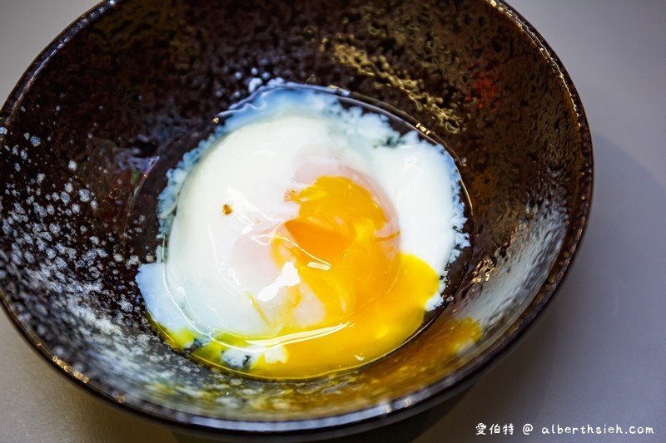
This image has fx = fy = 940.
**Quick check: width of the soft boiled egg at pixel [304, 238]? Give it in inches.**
Just about 3.1 in.

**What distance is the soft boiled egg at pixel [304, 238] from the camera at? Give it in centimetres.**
The camera is 22.1 cm from the soft boiled egg at pixel [304, 238].

